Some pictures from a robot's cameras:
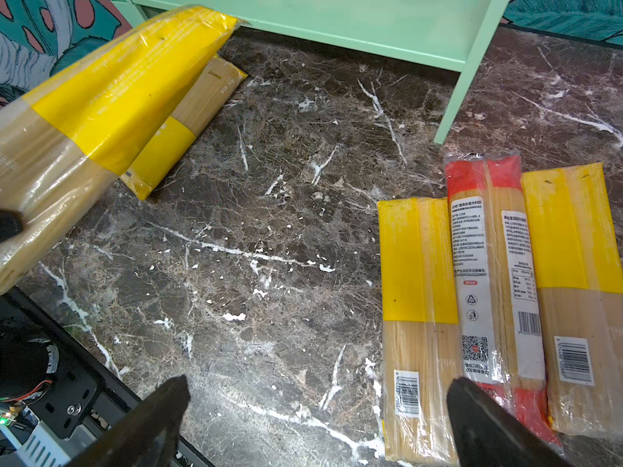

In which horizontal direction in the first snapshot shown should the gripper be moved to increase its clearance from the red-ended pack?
left
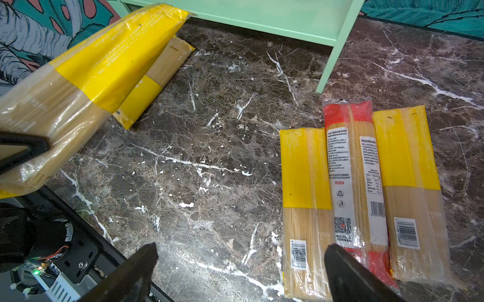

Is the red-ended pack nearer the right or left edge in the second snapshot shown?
right
